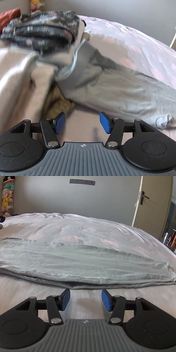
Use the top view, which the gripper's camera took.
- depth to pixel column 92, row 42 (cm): 42
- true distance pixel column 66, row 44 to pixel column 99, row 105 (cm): 16
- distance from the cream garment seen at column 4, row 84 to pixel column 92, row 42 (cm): 39
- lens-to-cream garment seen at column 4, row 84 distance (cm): 11
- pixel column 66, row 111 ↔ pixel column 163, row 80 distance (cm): 41
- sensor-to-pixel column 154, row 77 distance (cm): 34
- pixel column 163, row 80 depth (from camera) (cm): 34
